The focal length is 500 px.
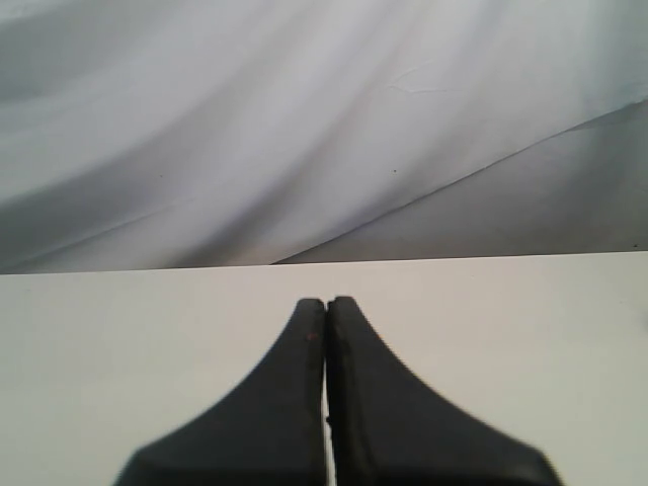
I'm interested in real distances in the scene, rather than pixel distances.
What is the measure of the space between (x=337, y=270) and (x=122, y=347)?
0.964 ft

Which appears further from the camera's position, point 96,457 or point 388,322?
point 388,322

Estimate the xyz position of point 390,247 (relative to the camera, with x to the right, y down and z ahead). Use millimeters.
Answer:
(136, 54, 994)

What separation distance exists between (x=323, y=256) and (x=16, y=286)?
0.517m

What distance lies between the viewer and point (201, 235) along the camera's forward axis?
0.951 metres

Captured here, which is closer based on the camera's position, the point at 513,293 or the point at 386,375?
the point at 386,375

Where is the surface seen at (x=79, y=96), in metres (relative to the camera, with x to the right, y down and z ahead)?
(-0.415, -0.212, 0.860)

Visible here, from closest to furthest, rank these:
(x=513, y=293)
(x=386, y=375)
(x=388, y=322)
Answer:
(x=386, y=375)
(x=388, y=322)
(x=513, y=293)

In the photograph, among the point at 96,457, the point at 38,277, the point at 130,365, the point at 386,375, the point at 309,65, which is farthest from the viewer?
the point at 309,65

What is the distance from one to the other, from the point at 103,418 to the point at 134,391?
0.123ft

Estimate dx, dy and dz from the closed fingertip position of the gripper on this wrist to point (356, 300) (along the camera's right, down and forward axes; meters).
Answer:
(0.041, 0.067, 0.499)

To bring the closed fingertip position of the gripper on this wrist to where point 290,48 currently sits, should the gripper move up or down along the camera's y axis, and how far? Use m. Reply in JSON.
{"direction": "up", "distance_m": 0.328}

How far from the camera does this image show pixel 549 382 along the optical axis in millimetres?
465

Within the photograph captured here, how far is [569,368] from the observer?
1.593 feet

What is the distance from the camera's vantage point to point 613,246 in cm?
102.0

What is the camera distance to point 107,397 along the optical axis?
0.464m

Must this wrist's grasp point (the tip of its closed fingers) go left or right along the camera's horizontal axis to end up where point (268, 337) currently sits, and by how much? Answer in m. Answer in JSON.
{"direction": "left", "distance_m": 0.060}

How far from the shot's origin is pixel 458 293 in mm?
632

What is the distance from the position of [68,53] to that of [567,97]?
0.878 metres

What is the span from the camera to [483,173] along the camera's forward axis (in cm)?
96.2

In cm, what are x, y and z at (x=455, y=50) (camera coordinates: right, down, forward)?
(23.4, -30.0, 88.3)

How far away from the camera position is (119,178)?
2.971 ft

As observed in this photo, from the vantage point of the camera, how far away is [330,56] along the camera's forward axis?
868 millimetres

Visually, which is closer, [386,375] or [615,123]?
[386,375]

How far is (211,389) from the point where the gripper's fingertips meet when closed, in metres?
0.387

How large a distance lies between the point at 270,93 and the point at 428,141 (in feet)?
0.997

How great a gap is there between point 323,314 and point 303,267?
60.7 centimetres
